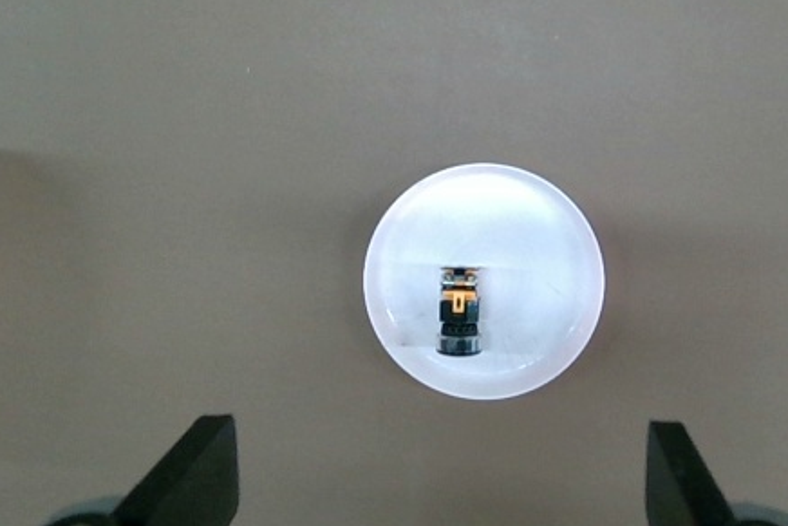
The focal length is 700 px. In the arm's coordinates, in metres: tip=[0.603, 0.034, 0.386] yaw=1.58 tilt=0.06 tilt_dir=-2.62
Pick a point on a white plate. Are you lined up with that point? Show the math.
White plate: pixel (499, 221)
Where the gripper would land: (490, 229)
Gap right in the image ≈ 0.008 m
Gap up in the image ≈ 0.006 m
Image right, in the arm's axes = (cos(yaw), sin(yaw)) = (cos(1.58), sin(1.58)) = (-0.009, 1.000)
Image up, in the arm's axes = (-sin(yaw), cos(yaw)) = (-1.000, -0.009)
Move = gap right × image right + gap up × image up = 0.008 × (-0.009, 1.000) + 0.006 × (-1.000, -0.009) = (-0.006, 0.008) m
Goal = tip + move = (0.603, 0.034) + (-0.006, 0.008) = (0.597, 0.042) m
Length of the move = √((-0.006)² + 0.008²) = 0.010 m
Lined up (within 0.02 m)? 0.010 < 0.02, so yes
